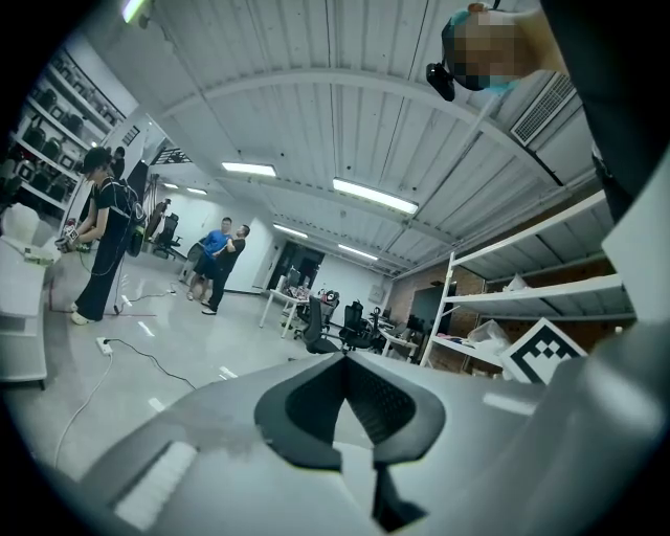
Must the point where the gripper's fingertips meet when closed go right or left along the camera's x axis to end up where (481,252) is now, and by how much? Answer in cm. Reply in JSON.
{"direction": "right", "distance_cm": 123.4}

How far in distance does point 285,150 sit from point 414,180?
6.354ft

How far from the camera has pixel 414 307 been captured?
265.6cm

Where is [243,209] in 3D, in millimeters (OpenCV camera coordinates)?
(-2589, -1717, 3796)

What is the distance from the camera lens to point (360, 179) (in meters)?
2.15

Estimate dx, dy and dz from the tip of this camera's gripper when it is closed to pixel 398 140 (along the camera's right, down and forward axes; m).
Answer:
(0.656, -1.490, 1.251)

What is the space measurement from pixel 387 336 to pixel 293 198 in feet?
11.18

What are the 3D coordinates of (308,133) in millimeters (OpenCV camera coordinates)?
(-373, -1779, 1613)

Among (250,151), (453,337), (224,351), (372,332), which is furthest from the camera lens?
(372,332)

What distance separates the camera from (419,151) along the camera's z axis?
4.516ft

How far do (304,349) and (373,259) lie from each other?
292.5 cm

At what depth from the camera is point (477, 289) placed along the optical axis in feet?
5.37

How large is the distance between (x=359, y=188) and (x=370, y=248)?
2507 millimetres

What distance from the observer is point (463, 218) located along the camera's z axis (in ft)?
6.51

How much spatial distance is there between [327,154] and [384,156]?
2.608 ft

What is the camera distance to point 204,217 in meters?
3.49

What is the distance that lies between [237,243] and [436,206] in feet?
10.29

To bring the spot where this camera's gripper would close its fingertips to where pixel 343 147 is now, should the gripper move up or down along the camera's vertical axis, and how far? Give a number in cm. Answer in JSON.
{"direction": "up", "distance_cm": 164.5}

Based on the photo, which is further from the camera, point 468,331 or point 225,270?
point 225,270

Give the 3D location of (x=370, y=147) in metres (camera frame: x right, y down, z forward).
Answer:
(0.391, -1.502, 1.576)

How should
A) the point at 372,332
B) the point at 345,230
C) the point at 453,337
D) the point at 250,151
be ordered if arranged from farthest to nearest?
the point at 345,230 > the point at 372,332 > the point at 250,151 > the point at 453,337

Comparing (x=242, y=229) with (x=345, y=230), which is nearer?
(x=242, y=229)

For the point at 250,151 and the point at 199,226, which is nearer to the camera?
the point at 250,151

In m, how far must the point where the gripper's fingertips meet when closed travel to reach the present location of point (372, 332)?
3.39

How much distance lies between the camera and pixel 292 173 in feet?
8.14

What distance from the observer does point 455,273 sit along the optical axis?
7.260 feet

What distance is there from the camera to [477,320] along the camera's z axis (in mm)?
1419
